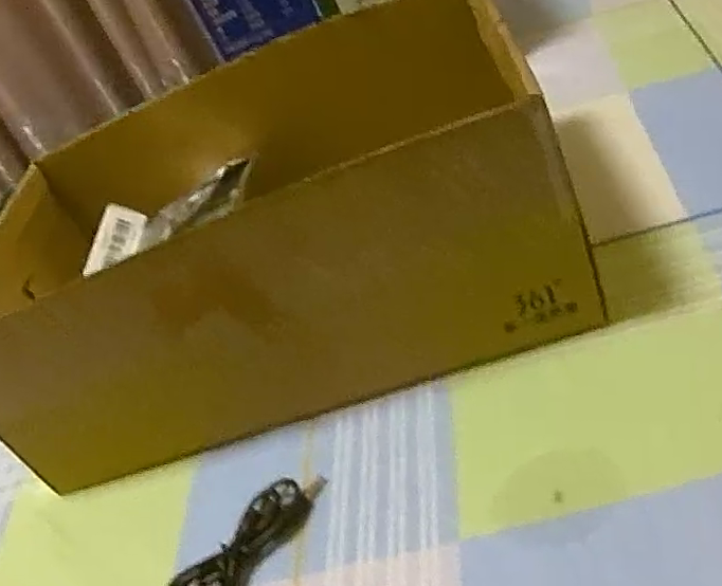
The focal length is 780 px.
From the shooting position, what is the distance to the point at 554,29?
2.255 ft

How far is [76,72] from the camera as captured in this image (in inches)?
66.27

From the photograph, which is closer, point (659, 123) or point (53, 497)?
point (53, 497)

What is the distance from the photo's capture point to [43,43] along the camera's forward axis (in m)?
1.650

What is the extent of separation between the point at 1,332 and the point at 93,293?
0.195ft

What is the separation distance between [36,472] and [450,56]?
1.211 feet

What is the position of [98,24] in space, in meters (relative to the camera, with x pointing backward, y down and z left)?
(-1.622, -0.609, 0.567)

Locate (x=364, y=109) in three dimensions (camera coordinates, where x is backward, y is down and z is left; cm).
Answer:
(-53.4, -12.6, -0.2)

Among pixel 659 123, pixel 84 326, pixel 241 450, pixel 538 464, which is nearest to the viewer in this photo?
pixel 538 464

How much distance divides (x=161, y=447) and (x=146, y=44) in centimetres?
136.9

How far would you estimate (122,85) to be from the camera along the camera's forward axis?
1676 mm

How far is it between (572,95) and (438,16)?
141mm

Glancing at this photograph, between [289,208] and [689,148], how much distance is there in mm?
278

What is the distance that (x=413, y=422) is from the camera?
0.383 meters

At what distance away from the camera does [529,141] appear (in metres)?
0.320

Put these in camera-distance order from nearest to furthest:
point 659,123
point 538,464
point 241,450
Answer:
point 538,464 < point 241,450 < point 659,123

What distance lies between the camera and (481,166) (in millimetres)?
328

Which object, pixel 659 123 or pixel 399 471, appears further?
pixel 659 123

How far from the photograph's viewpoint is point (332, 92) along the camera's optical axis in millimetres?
525

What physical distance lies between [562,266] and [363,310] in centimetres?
9.5

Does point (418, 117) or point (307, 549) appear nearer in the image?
point (307, 549)

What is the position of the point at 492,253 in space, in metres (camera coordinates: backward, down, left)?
(-0.355, -0.019, -0.059)

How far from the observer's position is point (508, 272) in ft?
1.186
